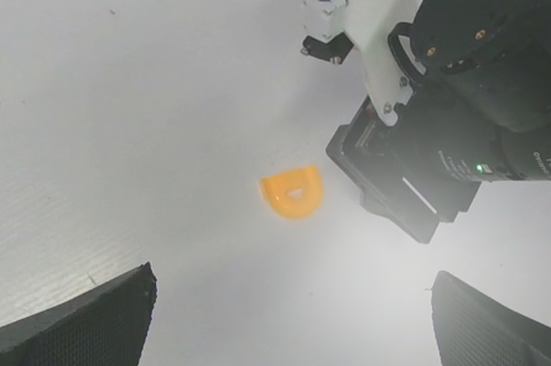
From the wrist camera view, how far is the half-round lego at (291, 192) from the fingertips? Around 245 millimeters to the half-round lego at (291, 192).
